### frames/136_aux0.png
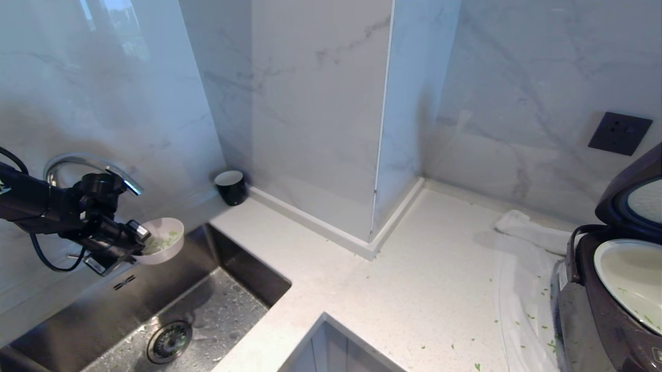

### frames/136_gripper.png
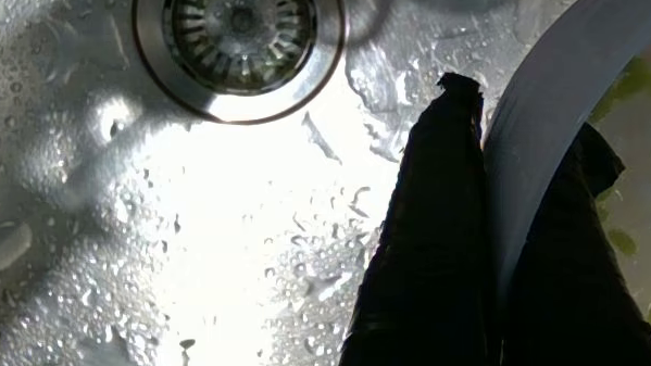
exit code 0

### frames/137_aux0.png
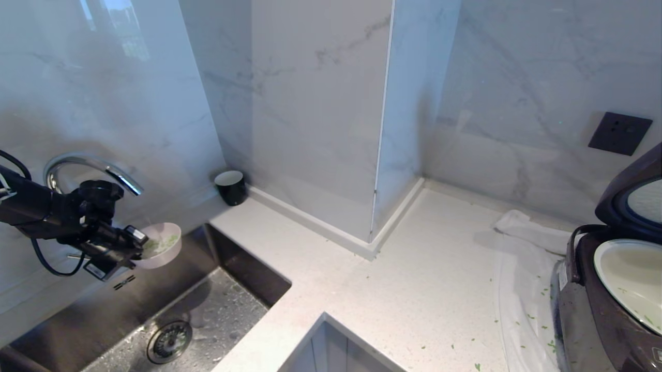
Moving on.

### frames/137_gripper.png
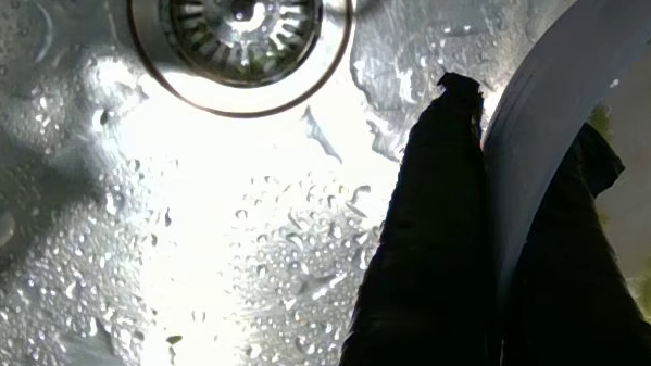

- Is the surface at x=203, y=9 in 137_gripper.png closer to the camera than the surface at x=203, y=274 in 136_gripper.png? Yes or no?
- yes
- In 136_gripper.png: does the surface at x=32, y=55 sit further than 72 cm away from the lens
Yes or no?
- no
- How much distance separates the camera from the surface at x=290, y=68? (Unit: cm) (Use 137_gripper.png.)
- roughly 40.2 cm
